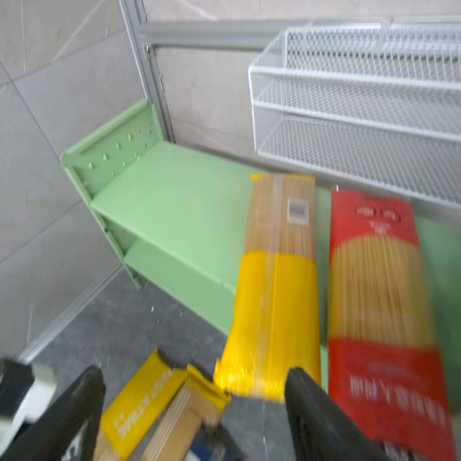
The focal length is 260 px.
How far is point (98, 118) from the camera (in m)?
0.586
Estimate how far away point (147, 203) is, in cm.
41.3
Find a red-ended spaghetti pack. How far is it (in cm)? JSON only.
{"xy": [378, 279], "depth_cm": 24.1}
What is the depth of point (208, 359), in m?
0.515
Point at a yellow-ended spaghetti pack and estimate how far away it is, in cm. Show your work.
Pixel: (280, 255)
Edges: (263, 398), (307, 176)
Size in the image = √((307 − 263)² + (398 − 176)²) = 226 px
Actual size ≈ 26.2 cm
Distance = focal length × actual size ÷ size in the image = 260 × 26.2 ÷ 226 = 30.1 cm
